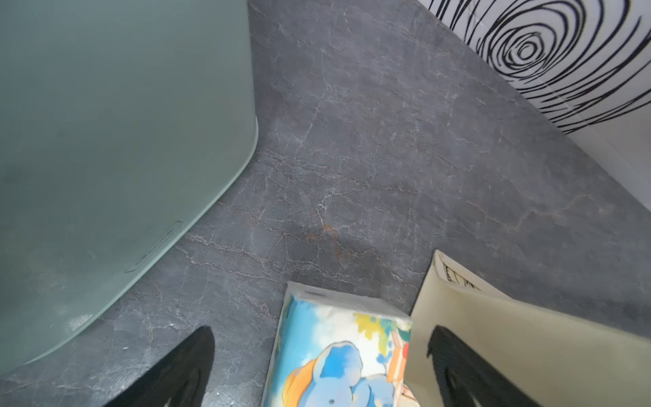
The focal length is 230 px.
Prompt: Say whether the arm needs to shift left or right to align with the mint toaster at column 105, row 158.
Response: Left.

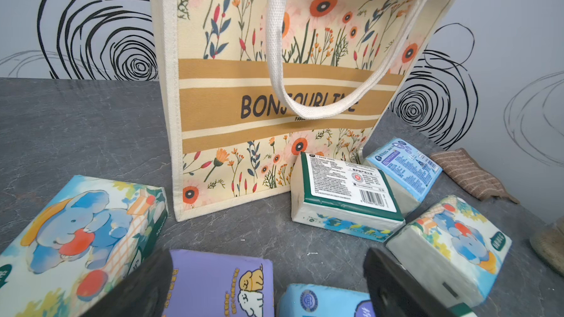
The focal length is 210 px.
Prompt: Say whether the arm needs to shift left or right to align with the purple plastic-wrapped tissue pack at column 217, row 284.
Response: Left.

